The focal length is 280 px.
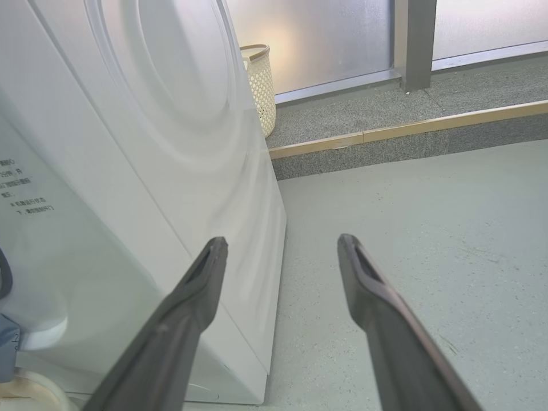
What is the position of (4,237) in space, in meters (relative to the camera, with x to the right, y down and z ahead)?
(-0.235, 0.028, 0.243)

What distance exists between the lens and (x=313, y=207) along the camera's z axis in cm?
83.3

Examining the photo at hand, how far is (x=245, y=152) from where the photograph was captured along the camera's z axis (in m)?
0.49

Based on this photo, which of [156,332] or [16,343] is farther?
[16,343]

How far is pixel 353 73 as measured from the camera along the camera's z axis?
107.5 cm

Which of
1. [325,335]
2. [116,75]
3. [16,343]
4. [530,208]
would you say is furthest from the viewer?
[530,208]

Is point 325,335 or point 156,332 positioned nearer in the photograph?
point 156,332

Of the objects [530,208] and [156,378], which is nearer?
[156,378]

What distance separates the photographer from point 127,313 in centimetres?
26.5

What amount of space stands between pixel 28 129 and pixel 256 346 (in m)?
0.40

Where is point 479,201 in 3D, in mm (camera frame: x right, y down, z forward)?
(525, -9, 697)

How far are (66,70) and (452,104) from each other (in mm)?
995

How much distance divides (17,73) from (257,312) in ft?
1.39

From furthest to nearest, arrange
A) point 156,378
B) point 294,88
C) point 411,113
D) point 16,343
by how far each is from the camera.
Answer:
1. point 294,88
2. point 411,113
3. point 16,343
4. point 156,378

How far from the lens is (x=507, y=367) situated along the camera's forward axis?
420mm

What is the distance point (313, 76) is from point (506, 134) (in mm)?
685

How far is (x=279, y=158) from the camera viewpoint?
36.80 inches

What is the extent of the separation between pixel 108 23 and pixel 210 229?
0.714 ft

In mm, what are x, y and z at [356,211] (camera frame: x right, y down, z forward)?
(228, 17, 775)

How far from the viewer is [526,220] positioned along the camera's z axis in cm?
61.8

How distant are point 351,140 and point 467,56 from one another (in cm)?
59.6

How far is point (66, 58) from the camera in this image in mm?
174

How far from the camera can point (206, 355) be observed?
316 millimetres
